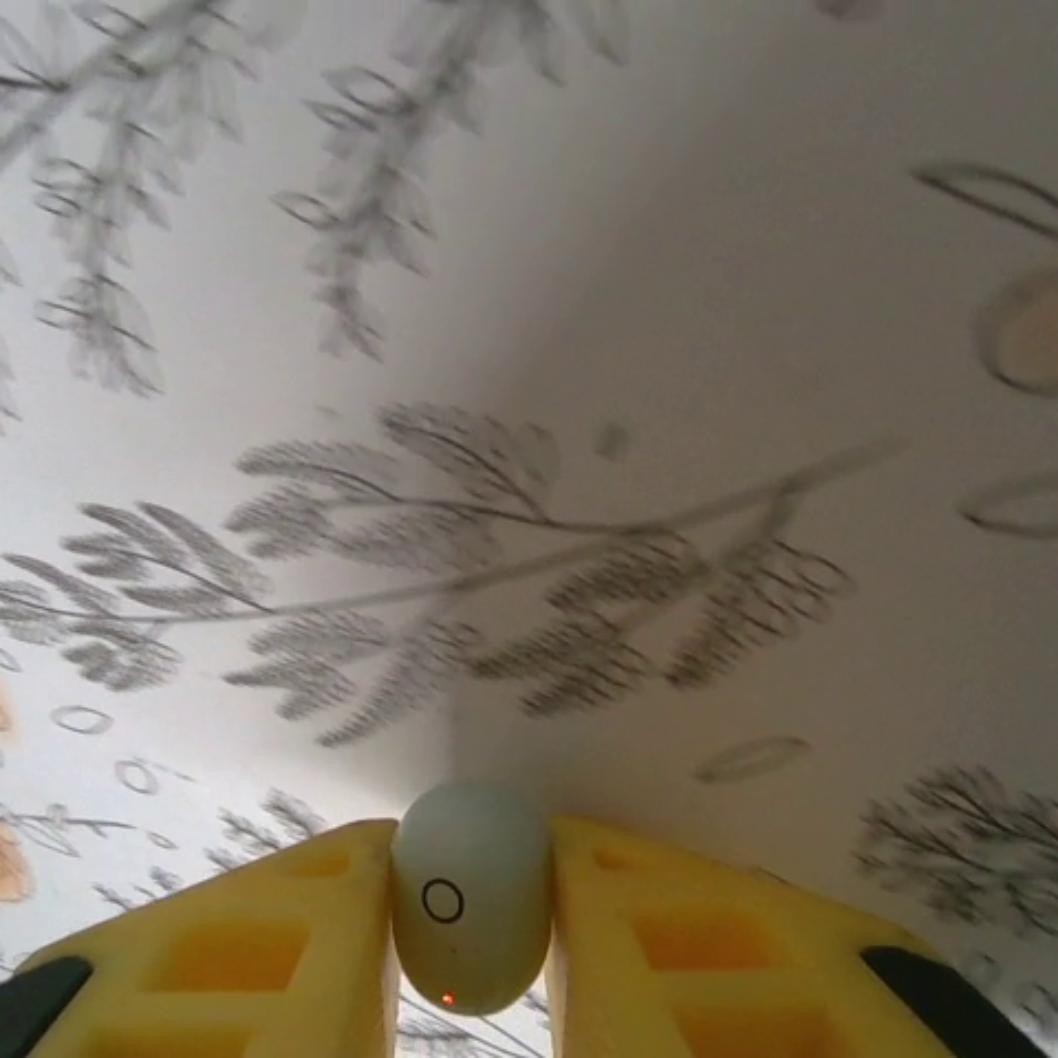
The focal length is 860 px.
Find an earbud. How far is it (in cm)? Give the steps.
Pixel: (470, 854)
Endpoints: (472, 783), (472, 1012)
Size in pixels = 1012 - 783 = 229 px
Physical size: about 2.2 cm
Distance from the camera = focal length * physical size / size in pixels = 860 * 2.2 / 229 = 8.3 cm
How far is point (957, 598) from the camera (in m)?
0.066
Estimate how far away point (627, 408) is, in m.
0.070
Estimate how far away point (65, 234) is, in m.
0.086
